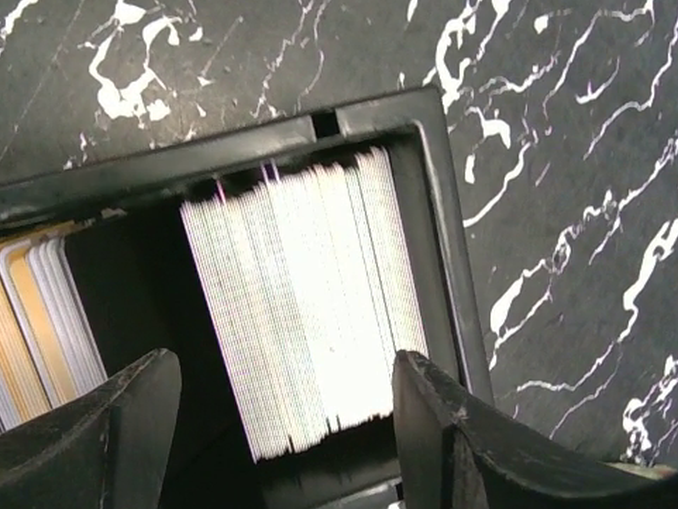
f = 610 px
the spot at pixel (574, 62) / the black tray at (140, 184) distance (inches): 8.1
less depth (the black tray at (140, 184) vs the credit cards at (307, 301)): black tray
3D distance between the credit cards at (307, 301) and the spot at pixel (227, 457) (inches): 2.4
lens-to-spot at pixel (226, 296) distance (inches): 7.1
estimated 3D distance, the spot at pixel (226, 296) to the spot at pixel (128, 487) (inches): 3.3
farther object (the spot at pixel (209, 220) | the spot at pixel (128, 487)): spot at pixel (209, 220)
